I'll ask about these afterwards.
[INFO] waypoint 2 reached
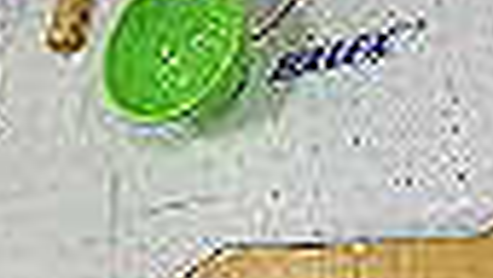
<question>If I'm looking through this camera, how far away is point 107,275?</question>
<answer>37.1 centimetres</answer>
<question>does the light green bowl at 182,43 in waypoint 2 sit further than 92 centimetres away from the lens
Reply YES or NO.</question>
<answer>NO</answer>
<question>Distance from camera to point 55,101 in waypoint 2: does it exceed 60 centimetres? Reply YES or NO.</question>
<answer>NO</answer>
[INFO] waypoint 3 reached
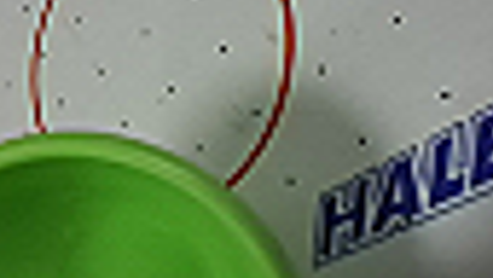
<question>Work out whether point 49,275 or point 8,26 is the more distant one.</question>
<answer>point 8,26</answer>
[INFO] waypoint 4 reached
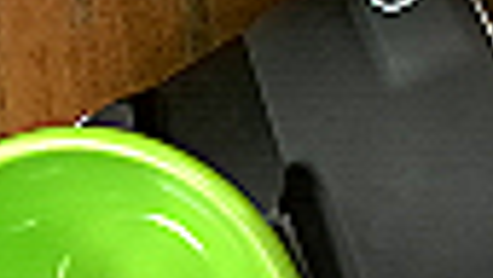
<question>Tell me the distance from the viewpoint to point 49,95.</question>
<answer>112.9 centimetres</answer>
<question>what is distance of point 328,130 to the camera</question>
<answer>52.8 centimetres</answer>
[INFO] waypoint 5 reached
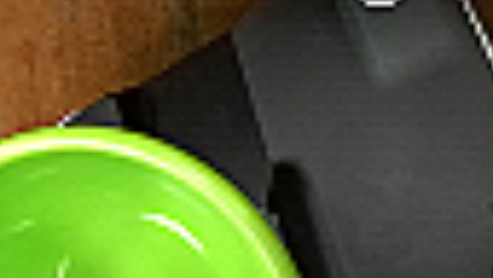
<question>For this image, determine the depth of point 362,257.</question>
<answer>48.6 centimetres</answer>
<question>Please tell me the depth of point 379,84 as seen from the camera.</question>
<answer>49.7 centimetres</answer>
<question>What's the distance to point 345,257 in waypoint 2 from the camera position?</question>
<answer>26.8 centimetres</answer>
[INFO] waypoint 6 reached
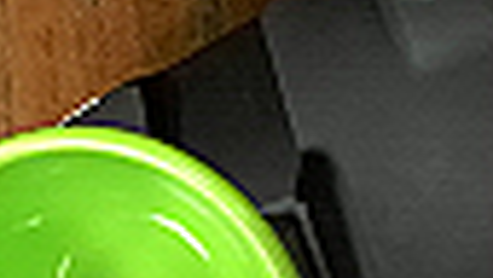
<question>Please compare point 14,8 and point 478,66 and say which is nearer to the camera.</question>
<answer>point 478,66</answer>
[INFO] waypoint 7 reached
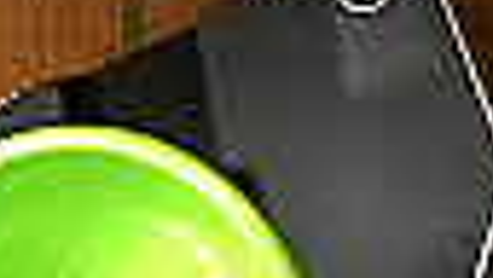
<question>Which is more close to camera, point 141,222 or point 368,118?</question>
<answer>point 141,222</answer>
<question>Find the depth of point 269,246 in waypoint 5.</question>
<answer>14.6 centimetres</answer>
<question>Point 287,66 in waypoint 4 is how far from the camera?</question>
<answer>56.0 centimetres</answer>
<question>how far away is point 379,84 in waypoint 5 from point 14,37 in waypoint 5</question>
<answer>93.4 centimetres</answer>
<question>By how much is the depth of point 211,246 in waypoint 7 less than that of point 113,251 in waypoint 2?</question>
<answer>21.9 centimetres</answer>
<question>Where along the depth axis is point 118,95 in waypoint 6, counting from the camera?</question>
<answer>69.2 centimetres</answer>
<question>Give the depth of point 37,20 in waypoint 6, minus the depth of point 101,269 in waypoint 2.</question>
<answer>76.6 centimetres</answer>
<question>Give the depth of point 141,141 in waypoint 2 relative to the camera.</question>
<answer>39.2 centimetres</answer>
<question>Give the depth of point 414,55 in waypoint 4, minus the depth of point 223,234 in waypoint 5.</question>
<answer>33.9 centimetres</answer>
